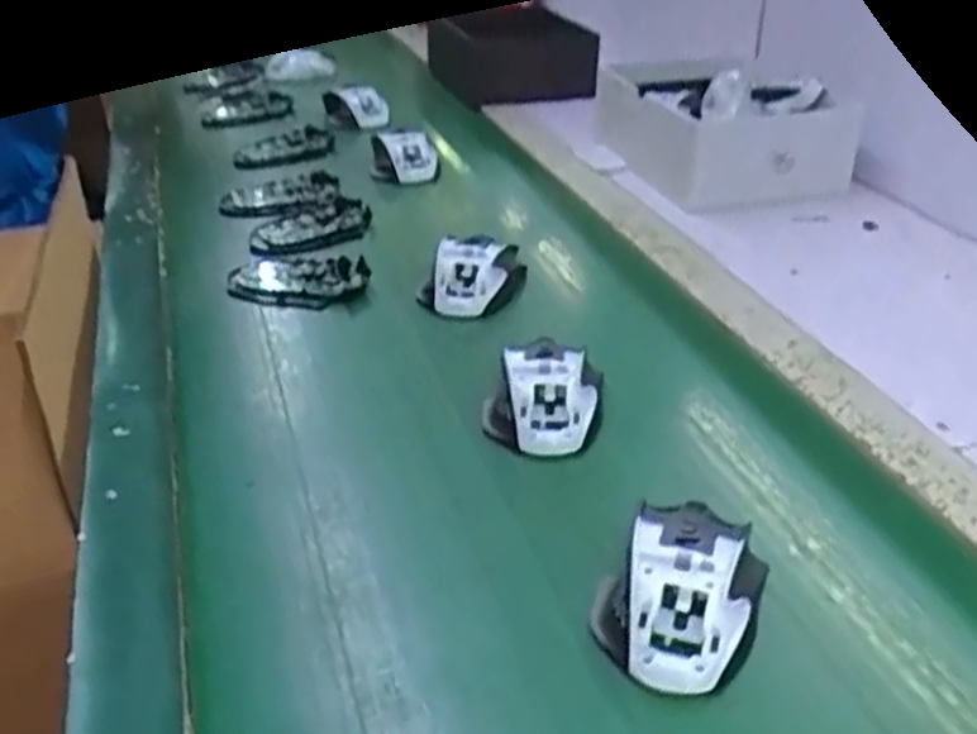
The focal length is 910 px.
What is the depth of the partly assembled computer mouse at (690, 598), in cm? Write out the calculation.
Edge pixels: (686, 501), (686, 696)
Actual span ≈ 9.5 cm
Span in pixels = 696 − 501 = 195 px
Depth = focal length × actual span ÷ span in pixels = 910 × 9.5 ÷ 195 = 44.3 cm
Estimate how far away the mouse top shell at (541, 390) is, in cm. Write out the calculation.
Edge pixels: (542, 337), (541, 458)
Actual span ≈ 7.8 cm
Span in pixels = √((542 − 541)² + (458 − 337)²) = 121 px
Depth = focal length × actual span ÷ span in pixels = 910 × 7.8 ÷ 121 = 58.7 cm
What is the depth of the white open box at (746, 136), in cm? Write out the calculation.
Edge pixels: (595, 130), (862, 130)
Actual span ≈ 29.1 cm
Span in pixels = 862 − 595 = 267 px
Depth = focal length × actual span ÷ span in pixels = 910 × 29.1 ÷ 267 = 99.2 cm
